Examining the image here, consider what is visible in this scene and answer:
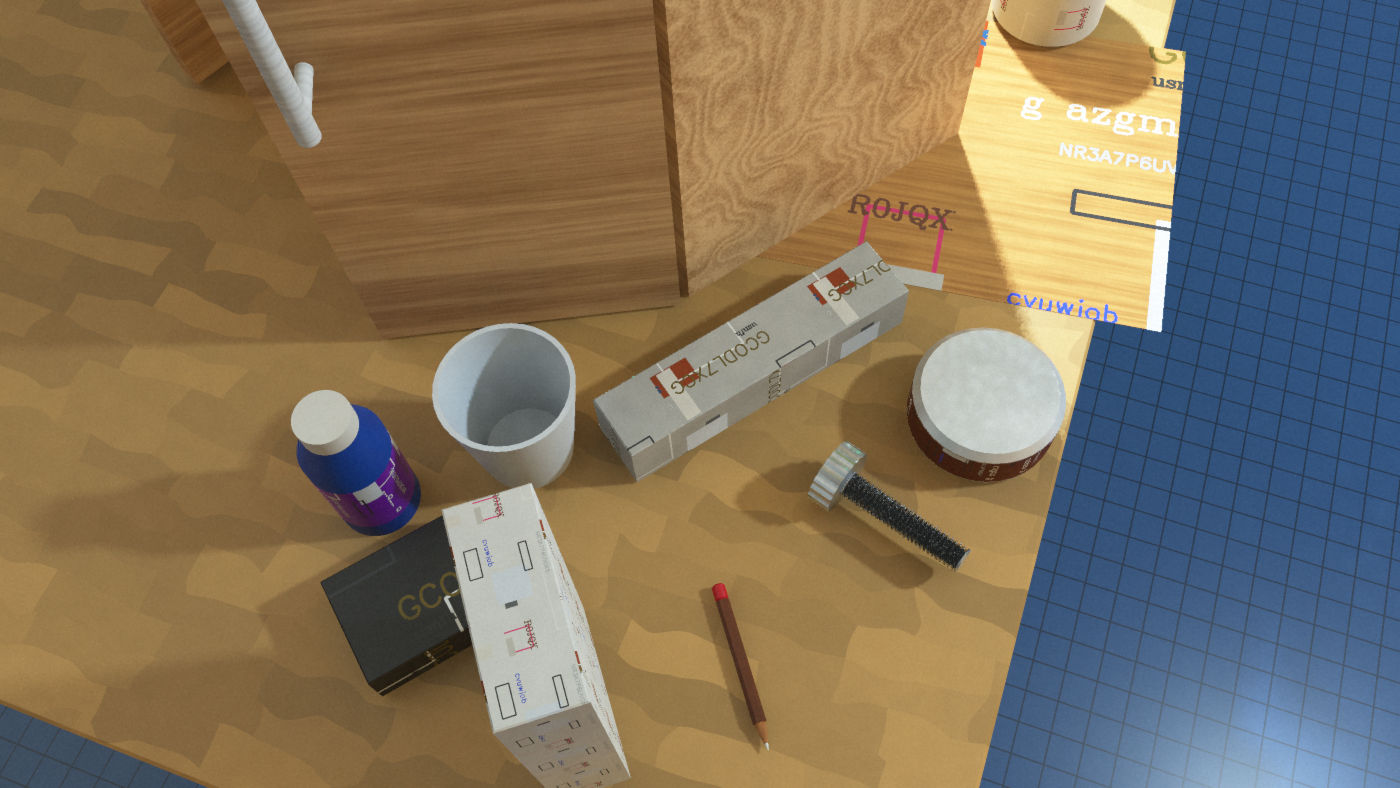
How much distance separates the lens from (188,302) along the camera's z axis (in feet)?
2.480

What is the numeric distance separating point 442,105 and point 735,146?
0.538ft

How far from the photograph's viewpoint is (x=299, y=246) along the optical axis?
0.772 meters

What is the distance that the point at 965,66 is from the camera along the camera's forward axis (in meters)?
0.730

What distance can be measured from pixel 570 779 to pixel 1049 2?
1.850 feet

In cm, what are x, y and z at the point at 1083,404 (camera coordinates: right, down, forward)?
(49.6, 1.4, 155.9)

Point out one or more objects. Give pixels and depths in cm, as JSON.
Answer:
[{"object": "pencil", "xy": [741, 661], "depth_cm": 63.6}, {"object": "bolt", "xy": [879, 504], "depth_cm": 65.3}]

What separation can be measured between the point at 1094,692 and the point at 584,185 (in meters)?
1.034

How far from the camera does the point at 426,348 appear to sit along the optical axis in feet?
2.412

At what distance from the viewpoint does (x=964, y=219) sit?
2.505 feet

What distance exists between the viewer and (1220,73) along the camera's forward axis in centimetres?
179.3

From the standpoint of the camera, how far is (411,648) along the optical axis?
2.045 feet

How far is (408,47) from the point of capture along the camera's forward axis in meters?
0.521

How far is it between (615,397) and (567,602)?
0.189 meters

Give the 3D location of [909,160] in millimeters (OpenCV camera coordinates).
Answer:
(136, -151, 782)

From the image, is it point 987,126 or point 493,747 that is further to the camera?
point 987,126

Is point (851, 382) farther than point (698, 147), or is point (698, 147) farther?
point (851, 382)

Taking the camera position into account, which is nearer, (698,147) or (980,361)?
(698,147)
